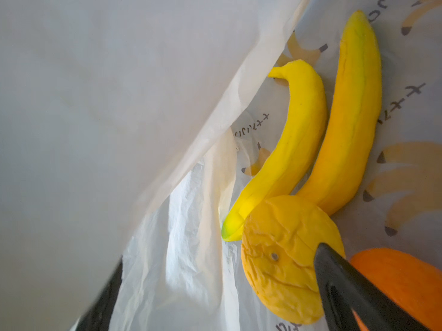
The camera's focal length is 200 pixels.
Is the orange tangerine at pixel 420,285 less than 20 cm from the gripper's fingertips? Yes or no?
yes
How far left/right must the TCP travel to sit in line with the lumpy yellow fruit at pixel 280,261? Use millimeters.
right: 35 mm
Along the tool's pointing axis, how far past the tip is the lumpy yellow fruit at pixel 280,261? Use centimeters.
1.3 cm
